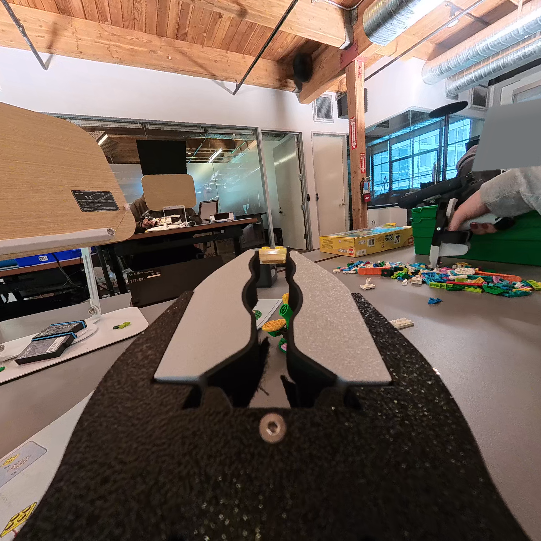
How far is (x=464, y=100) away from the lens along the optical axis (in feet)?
15.42

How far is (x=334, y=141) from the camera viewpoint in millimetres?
4970

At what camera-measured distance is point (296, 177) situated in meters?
4.83

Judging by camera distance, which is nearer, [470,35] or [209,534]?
[209,534]

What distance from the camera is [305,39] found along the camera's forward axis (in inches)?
137.13

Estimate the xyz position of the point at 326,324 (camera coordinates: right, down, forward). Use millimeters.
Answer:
(20, 19, 80)

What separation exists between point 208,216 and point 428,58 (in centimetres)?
493.5

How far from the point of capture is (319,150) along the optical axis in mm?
4809

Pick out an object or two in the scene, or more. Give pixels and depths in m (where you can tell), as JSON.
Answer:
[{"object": "wooden-topped stand", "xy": [44, 175], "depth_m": 0.361}, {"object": "small yellow brick", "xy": [272, 256], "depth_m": 0.132}, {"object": "grey table", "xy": [439, 366]}, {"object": "green bin", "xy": [497, 234]}, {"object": "yellow lego box", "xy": [366, 240], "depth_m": 0.709}]

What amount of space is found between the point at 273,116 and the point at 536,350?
4915mm

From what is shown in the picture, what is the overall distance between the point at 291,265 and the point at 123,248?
1.76 meters

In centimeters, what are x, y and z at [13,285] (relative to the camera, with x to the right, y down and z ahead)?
(-146.7, 8.8, 129.5)

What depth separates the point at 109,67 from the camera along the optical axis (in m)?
2.98

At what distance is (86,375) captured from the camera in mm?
273

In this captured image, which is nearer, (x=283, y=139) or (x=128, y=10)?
(x=128, y=10)

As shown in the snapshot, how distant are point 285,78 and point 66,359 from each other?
5199 millimetres

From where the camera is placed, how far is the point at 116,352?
1.036 ft

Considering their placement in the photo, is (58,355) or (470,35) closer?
(58,355)
